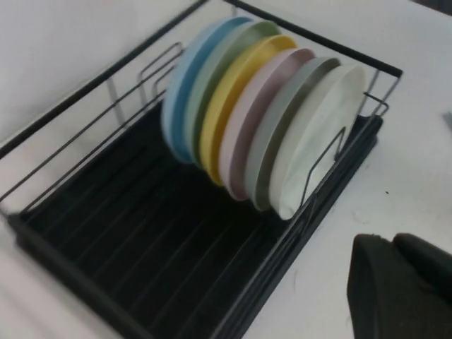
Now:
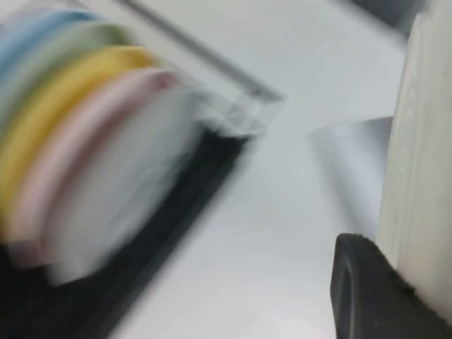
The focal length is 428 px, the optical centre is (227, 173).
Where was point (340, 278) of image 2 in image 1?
on the gripper
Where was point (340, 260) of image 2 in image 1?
on the gripper
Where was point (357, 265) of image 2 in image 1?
on the gripper
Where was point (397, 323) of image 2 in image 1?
on the gripper
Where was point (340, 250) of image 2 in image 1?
on the gripper
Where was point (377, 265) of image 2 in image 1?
on the gripper
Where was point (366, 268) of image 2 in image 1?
on the gripper
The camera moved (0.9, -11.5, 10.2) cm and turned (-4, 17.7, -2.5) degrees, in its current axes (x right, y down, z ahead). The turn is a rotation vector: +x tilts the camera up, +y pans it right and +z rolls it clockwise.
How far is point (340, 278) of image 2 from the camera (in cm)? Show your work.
In image 1: it moves with the camera, so can't triangulate
Estimated depth ≈ 11.0 cm
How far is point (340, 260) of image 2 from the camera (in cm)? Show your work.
In image 1: it moves with the camera, so can't triangulate
Estimated depth ≈ 11.0 cm
